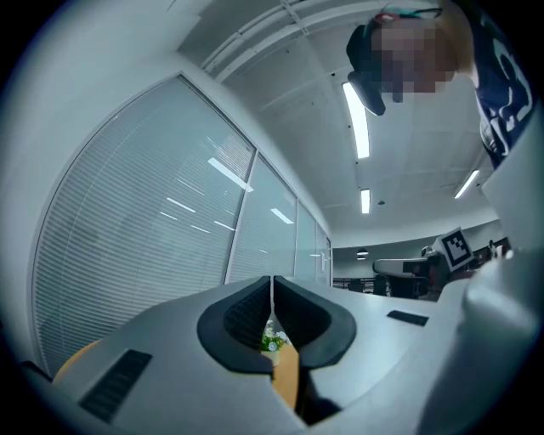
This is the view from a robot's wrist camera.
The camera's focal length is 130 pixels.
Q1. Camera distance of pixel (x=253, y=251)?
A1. 110.0 cm

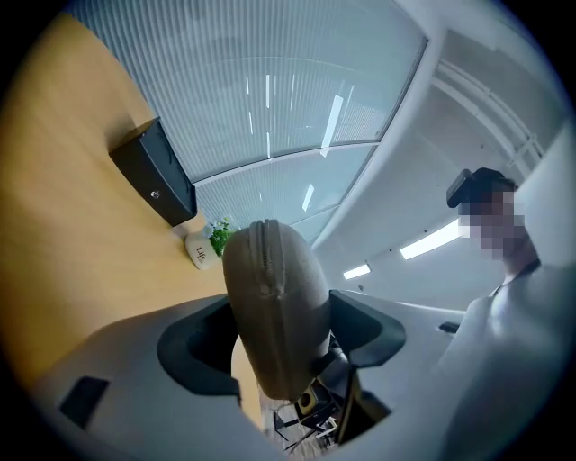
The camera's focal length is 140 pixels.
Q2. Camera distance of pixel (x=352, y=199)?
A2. 207.0 cm

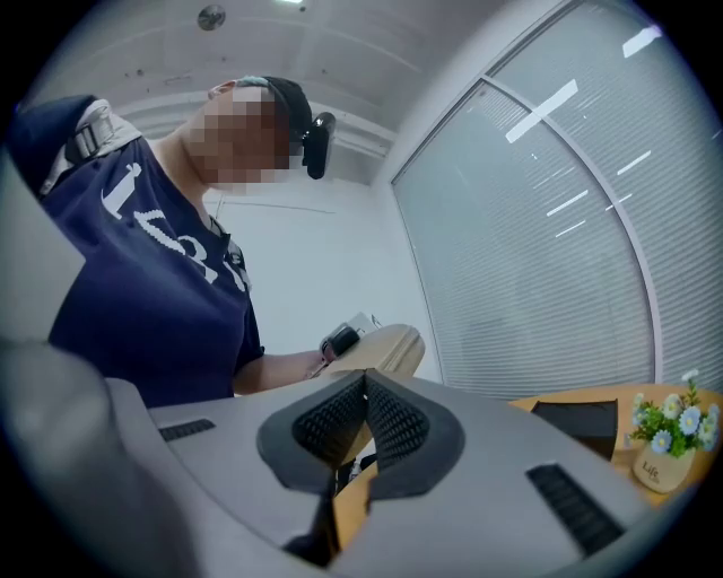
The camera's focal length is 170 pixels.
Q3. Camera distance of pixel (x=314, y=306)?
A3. 101.2 cm

